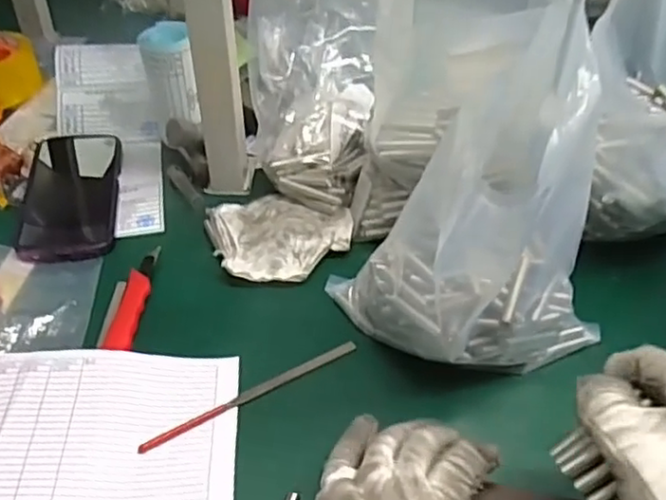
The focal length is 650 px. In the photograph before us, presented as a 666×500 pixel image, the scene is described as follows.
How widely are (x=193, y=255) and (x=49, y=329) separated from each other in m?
0.136

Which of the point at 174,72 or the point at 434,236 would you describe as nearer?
the point at 434,236

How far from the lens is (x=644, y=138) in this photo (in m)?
0.434

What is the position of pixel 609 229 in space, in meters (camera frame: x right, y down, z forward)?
(0.211, -0.015, 0.512)

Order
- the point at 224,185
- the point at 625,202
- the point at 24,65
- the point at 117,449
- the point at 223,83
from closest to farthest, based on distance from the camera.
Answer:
the point at 117,449
the point at 625,202
the point at 223,83
the point at 224,185
the point at 24,65

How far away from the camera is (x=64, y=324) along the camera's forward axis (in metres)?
0.461

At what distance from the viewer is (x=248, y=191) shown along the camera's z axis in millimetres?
597

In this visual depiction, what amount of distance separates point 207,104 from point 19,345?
23.7cm

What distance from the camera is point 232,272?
490 mm

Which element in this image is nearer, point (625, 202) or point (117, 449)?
point (117, 449)

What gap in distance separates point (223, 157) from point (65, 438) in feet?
0.900

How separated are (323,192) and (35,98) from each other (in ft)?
1.365

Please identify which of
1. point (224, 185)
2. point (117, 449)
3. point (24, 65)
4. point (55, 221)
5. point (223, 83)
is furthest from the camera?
point (55, 221)

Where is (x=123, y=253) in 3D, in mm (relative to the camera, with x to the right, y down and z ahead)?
(-173, 3, 529)

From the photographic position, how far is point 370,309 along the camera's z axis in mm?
443

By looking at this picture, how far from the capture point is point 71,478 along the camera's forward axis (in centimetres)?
36.4

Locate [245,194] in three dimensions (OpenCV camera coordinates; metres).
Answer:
(-0.081, -0.050, 0.593)

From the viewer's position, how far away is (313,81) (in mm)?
600

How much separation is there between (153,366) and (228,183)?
208mm

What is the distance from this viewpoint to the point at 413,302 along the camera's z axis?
1.326 ft

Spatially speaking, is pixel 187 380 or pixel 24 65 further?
pixel 24 65

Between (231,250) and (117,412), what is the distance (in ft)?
0.519

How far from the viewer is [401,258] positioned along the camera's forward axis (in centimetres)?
41.1
